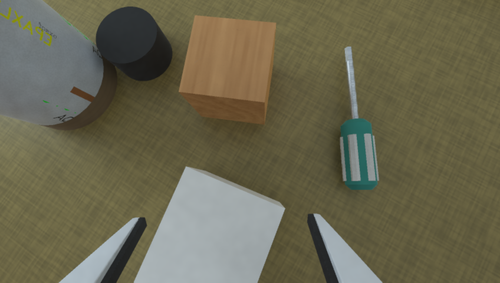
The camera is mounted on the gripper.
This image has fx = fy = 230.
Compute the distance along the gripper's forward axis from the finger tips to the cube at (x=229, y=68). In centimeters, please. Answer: 4.8
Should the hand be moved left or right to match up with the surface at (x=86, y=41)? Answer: left
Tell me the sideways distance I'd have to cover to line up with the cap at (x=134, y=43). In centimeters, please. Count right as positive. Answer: -6.1
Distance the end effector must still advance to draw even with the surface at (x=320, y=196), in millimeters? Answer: 44
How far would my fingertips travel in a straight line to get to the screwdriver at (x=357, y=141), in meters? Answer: 0.086
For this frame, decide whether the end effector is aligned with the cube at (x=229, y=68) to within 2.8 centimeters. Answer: No.
